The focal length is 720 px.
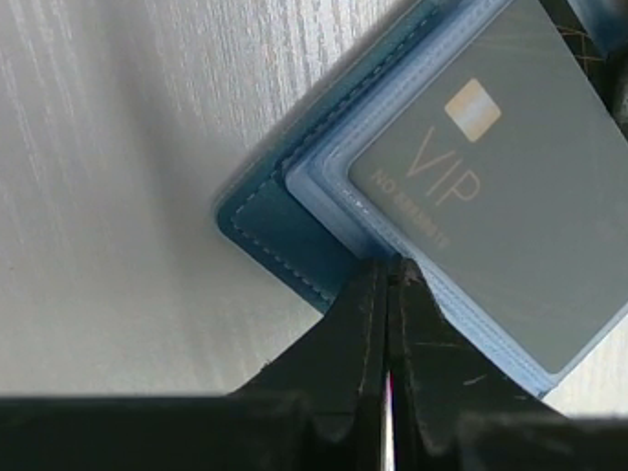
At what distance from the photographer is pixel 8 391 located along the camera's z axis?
13.5 centimetres

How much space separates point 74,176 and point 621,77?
106mm

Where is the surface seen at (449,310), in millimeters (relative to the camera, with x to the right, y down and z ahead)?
(30, 16, 155)

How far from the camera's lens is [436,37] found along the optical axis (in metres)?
0.128

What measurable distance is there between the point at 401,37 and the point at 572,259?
6.6 centimetres

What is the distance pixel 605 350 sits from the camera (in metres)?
0.196

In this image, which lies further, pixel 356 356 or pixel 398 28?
pixel 398 28

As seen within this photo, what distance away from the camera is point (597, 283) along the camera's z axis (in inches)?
6.47

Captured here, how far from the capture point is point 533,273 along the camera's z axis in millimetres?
157

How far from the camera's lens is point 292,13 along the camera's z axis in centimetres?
12.3

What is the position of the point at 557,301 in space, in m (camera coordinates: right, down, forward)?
(0.057, 0.015, 0.163)

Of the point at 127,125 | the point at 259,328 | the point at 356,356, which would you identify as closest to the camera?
the point at 356,356

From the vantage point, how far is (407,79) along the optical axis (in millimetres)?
130

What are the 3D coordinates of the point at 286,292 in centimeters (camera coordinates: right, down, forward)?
(-0.5, 1.1, 14.7)

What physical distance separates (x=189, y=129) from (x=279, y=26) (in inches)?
0.93

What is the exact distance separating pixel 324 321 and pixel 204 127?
0.138ft

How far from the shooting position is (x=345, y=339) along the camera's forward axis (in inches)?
3.91

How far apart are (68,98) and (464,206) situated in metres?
0.076

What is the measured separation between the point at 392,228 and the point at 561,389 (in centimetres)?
8.7

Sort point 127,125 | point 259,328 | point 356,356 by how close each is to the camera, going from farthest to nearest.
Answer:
point 259,328 → point 127,125 → point 356,356

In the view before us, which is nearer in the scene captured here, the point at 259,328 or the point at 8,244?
the point at 8,244

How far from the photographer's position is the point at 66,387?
13.9 cm

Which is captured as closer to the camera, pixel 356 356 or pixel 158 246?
pixel 356 356
